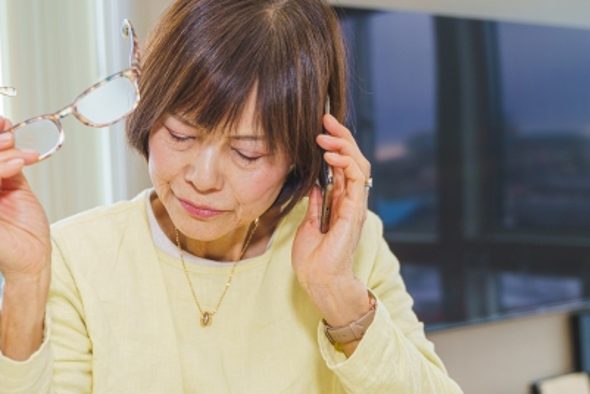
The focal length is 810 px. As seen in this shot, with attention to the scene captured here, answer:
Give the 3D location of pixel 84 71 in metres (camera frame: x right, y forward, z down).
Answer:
(-0.57, 2.18, -0.34)

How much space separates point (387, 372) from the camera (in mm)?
976

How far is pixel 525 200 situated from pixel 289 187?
80.1 inches

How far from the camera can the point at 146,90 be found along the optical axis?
1.04 m

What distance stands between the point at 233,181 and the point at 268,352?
29 cm

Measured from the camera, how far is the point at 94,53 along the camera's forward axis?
2.20m

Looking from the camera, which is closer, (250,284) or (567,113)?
(250,284)

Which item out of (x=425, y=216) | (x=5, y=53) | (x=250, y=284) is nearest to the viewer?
(x=250, y=284)

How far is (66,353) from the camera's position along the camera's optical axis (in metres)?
1.05

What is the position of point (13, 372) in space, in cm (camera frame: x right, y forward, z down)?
(-30, 84, 19)

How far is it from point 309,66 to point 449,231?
181 centimetres

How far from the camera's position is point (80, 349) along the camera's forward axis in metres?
1.07

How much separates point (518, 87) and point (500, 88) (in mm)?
104

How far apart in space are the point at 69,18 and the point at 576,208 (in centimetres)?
205

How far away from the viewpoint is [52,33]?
83.4 inches

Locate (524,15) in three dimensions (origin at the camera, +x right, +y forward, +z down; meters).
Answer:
(0.88, 3.19, -0.70)

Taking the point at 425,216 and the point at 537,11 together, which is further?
the point at 537,11

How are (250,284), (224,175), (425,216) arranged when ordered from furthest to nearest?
(425,216)
(250,284)
(224,175)

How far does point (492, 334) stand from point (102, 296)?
2.25 metres

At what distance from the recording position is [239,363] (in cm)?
116

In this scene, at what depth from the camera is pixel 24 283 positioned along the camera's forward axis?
33.8 inches

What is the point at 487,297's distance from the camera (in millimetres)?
2842

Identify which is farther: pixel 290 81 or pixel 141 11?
pixel 141 11
